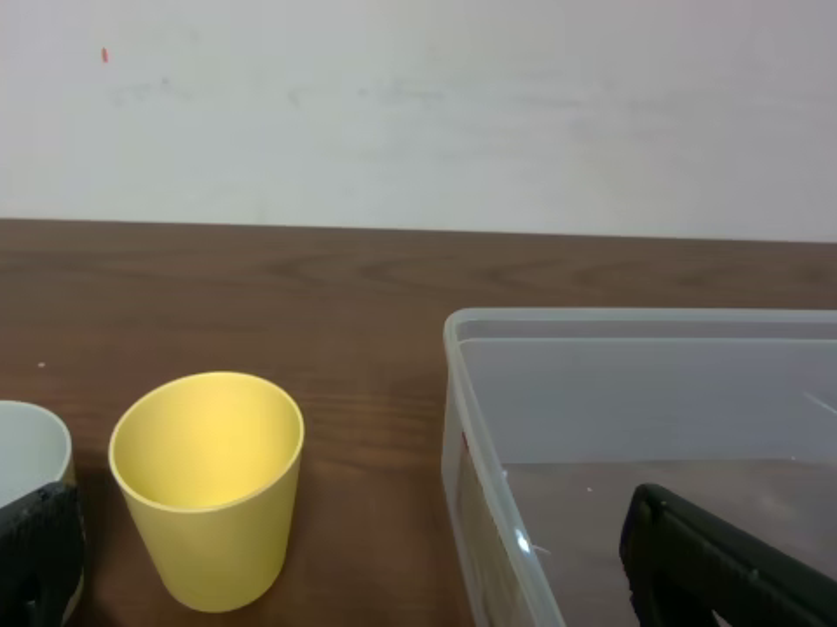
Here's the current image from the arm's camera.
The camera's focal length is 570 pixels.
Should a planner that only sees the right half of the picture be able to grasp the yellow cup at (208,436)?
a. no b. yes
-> a
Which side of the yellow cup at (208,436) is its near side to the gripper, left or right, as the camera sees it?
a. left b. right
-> b
